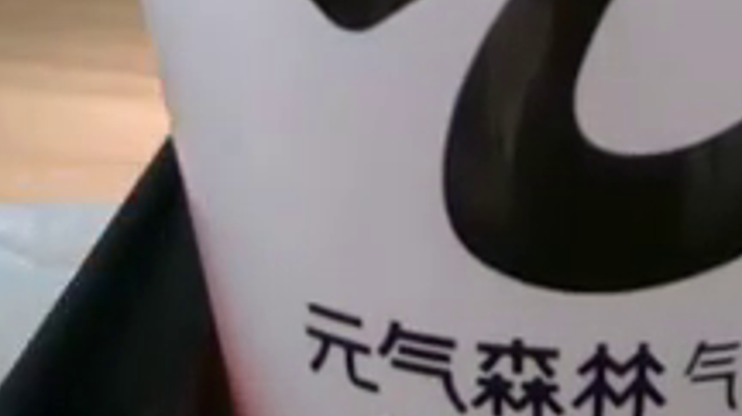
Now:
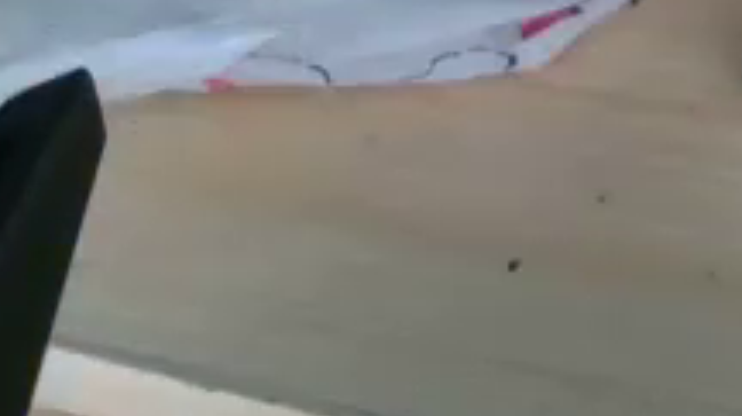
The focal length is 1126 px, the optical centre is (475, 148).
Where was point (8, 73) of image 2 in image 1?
out of view
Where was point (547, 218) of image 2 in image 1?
out of view
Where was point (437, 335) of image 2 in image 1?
out of view
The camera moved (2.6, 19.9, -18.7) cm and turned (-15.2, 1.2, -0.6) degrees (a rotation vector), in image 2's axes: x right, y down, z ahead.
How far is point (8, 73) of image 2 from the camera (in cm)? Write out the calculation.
Match in image 1: out of view, so can't triangulate
Depth by eye ≈ 28.3 cm
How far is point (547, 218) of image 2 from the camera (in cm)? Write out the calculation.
Match in image 1: out of view, so can't triangulate
Depth by eye ≈ 27.5 cm
